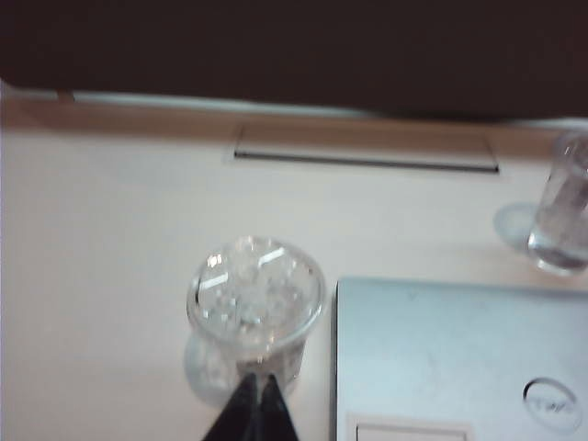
closest to lens, the coffee cup or the silver Dell laptop: the coffee cup
the coffee cup span across: 8.6 centimeters
